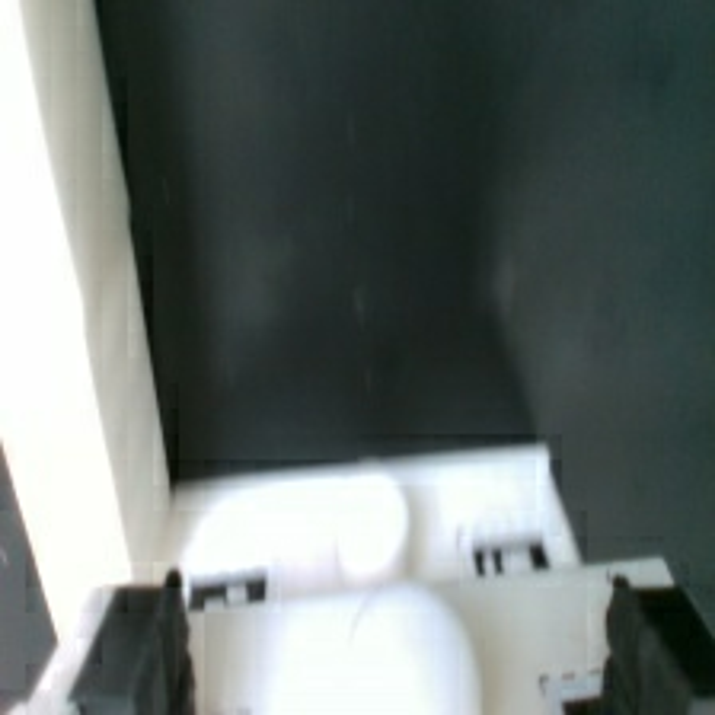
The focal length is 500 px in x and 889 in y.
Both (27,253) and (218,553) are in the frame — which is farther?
(218,553)

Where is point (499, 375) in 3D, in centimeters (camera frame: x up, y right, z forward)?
(-0.4, 4.0, 14.8)

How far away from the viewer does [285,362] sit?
0.459 feet

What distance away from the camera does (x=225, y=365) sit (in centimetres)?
13.8

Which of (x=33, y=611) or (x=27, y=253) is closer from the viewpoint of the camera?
(x=27, y=253)

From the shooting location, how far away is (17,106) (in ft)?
0.29

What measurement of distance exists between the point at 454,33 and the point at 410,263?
3.4cm

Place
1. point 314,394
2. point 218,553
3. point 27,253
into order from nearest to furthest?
1. point 27,253
2. point 218,553
3. point 314,394

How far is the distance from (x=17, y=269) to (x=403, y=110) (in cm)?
8.3

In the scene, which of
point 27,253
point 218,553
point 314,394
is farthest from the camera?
point 314,394

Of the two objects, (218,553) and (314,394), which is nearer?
(218,553)

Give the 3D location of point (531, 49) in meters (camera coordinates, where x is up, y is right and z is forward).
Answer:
(0.040, 0.040, 0.119)

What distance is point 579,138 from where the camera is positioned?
12.7 centimetres

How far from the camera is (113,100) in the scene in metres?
0.11

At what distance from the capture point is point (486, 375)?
0.15 metres

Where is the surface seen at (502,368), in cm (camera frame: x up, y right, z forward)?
(-0.3, 4.1, 14.7)

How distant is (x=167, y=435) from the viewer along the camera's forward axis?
14.4cm

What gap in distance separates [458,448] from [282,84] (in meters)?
0.08

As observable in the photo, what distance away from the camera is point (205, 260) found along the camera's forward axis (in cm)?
12.8

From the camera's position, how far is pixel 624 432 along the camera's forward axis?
0.521 feet

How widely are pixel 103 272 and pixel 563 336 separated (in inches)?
4.71

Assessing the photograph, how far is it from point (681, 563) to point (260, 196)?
163 millimetres

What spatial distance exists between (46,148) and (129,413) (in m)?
0.04
